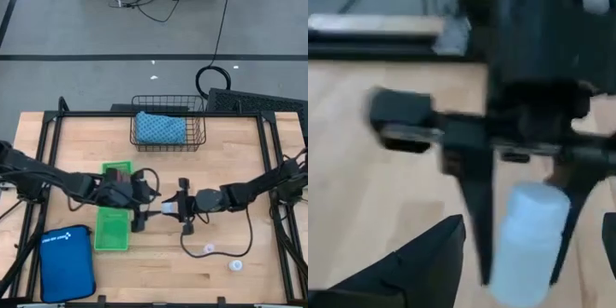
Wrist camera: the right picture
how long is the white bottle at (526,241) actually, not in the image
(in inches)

2.6in.

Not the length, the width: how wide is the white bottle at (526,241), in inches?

1.3in.

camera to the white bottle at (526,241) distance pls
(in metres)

0.145m.

